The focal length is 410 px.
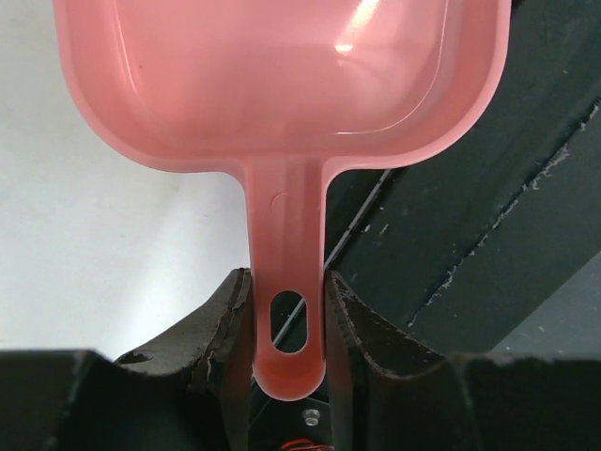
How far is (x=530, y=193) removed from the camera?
8.38 inches

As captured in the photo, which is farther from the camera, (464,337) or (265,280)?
(464,337)

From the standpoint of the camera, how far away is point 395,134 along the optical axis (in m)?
0.138

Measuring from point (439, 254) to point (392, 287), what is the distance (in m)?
0.035

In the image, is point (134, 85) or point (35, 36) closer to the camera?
point (134, 85)

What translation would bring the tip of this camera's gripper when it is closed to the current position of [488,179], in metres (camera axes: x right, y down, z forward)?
(0.098, -0.043, 0.062)

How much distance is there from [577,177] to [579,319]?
0.110 m

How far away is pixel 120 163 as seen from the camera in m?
0.205

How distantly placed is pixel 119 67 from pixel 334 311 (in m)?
0.107

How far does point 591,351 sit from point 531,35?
222mm

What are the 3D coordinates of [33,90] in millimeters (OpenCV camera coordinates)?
(-122, -61, 186)

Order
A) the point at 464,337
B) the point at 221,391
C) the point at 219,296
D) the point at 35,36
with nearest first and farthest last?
1. the point at 221,391
2. the point at 219,296
3. the point at 35,36
4. the point at 464,337

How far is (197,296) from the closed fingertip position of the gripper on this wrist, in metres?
0.123

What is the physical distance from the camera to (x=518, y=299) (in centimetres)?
25.2

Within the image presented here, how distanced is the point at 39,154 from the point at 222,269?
0.111m

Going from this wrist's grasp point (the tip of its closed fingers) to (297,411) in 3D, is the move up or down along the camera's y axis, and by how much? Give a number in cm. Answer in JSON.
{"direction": "down", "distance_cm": 12.0}

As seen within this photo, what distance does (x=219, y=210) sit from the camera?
8.63 inches

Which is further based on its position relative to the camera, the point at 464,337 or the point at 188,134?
the point at 464,337

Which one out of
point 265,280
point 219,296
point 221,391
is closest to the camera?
point 221,391

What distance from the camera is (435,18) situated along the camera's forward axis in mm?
141

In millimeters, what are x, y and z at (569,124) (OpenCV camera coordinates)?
(129, -48, 195)

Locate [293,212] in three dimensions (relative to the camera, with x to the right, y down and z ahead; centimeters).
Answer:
(-0.2, -0.4, 12.8)

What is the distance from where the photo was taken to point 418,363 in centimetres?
6.9

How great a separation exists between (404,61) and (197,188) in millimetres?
118

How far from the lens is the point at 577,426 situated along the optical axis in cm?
3.1

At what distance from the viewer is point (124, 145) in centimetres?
12.5

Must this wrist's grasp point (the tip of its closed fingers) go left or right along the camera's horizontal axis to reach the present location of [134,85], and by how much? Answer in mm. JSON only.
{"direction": "left", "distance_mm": 56}
